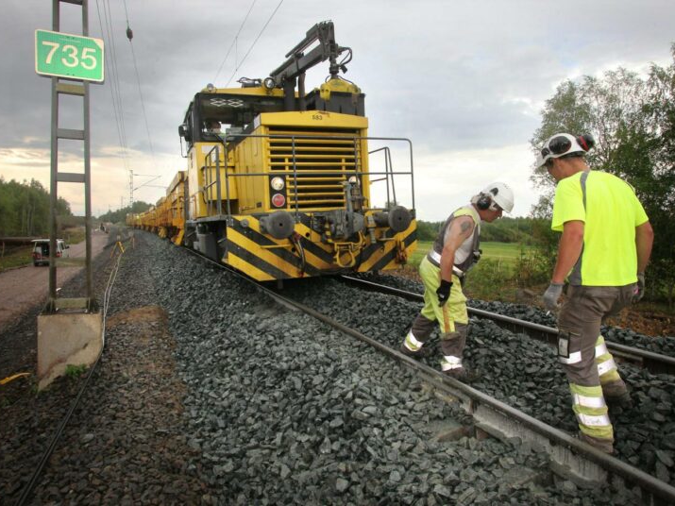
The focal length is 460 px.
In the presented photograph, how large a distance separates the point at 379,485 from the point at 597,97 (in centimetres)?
2114

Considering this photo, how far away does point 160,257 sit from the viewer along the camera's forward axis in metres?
16.7

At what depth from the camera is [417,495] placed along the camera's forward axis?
2.44m

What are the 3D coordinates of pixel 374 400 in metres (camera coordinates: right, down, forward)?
(0.27, 1.08, 3.35)

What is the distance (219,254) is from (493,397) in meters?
5.70

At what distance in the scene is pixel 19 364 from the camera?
19.3ft

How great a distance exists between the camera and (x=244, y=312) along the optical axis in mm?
6542

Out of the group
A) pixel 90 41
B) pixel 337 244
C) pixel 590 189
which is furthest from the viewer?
pixel 337 244

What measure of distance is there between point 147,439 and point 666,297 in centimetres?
1088

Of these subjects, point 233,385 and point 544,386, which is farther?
point 233,385

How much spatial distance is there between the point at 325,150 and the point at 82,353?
4307 millimetres

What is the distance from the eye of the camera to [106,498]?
9.41ft

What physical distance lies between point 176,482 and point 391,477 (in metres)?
1.44

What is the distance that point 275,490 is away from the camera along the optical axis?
281 cm

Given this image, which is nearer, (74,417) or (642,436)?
(642,436)

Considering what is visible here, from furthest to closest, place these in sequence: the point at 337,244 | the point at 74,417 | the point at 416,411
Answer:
the point at 337,244 → the point at 74,417 → the point at 416,411

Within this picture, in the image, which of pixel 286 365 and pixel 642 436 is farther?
pixel 286 365

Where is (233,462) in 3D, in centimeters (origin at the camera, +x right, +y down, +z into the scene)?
(-71, 144, 316)

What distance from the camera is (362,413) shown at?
315 centimetres

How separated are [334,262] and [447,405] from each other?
3632 mm

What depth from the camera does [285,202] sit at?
272 inches

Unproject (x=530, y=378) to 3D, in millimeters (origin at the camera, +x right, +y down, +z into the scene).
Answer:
(1574, 1022, 3725)

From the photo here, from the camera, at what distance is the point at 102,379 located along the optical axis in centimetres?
478
